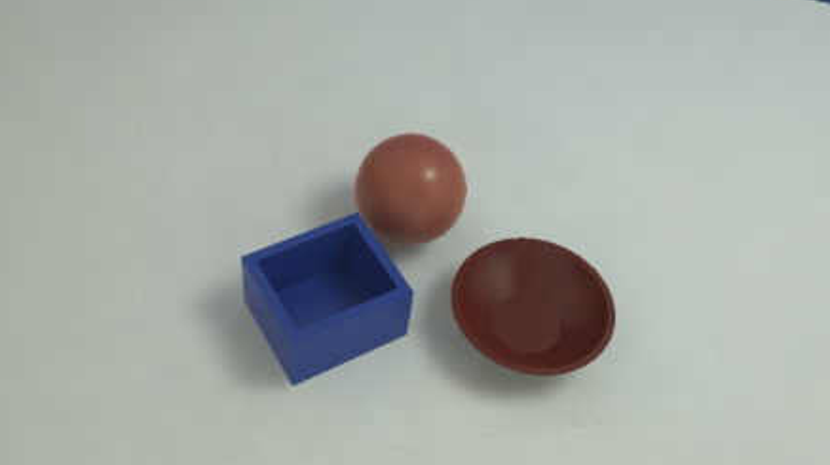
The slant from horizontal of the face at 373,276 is 89°.
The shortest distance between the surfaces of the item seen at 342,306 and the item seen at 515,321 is 24 mm.
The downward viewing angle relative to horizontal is 51°.
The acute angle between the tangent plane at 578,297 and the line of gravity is 48°.
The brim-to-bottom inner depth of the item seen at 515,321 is 22 mm.
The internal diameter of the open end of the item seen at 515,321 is 88 mm.
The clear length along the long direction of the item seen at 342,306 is 62 mm.
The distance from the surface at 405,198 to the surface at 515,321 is 100 mm.
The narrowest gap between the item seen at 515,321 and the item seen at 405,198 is 22 mm.
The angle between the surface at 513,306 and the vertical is 89°.
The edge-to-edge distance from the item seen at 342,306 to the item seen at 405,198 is 8 mm.
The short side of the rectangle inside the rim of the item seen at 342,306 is 52 mm.
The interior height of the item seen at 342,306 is 37 mm.
